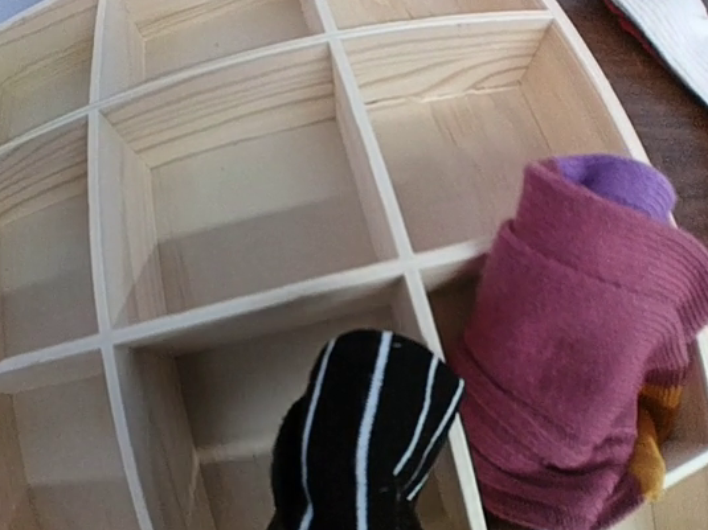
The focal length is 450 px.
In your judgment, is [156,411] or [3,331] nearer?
[156,411]

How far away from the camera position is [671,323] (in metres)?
0.096

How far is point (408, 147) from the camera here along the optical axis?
176 mm

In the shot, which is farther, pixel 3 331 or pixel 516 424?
pixel 3 331

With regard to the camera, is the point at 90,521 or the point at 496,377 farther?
the point at 90,521

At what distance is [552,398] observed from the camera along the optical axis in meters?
0.105

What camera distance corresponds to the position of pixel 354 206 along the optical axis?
0.556ft

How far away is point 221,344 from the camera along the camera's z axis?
0.503 ft

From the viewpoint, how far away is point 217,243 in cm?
16.6

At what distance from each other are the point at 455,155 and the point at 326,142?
5.3 centimetres

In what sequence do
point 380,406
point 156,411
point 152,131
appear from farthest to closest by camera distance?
point 152,131 > point 156,411 > point 380,406

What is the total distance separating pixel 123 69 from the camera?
6.29 inches

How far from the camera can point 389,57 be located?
0.149 meters

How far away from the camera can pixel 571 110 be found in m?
0.152

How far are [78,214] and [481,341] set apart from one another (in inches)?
6.79

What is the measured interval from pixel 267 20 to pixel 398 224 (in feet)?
0.471

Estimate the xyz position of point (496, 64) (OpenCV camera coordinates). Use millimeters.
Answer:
(58, -82, 164)

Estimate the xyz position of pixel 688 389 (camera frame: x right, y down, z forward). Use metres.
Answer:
(0.112, 0.039, 0.115)

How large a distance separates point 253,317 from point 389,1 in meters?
0.172

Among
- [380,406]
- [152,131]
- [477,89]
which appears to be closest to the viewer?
[380,406]

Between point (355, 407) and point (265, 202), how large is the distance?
109 mm

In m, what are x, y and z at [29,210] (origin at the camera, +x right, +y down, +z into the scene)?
(-0.152, -0.028, 0.171)
